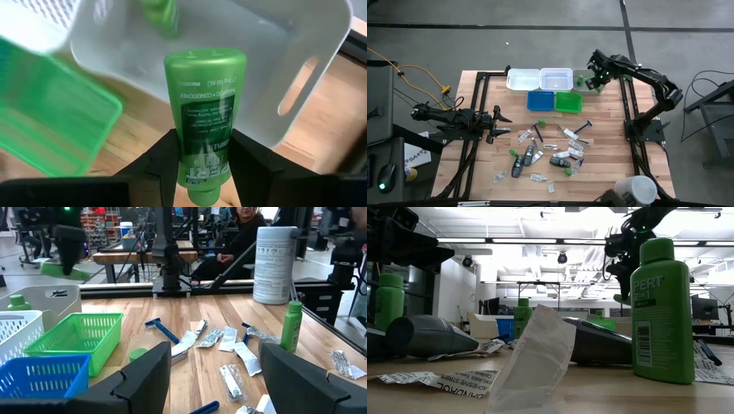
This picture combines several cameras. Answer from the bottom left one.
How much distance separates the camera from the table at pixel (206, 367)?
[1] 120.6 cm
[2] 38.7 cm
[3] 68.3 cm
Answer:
2
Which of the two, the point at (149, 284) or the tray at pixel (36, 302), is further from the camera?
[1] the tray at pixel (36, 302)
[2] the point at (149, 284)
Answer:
2
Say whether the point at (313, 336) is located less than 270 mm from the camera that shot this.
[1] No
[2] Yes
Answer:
1
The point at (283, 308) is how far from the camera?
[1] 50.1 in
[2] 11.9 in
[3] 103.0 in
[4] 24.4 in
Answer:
4
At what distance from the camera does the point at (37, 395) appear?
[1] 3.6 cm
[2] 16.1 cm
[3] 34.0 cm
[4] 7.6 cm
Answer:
3
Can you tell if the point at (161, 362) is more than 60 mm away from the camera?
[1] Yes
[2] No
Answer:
1
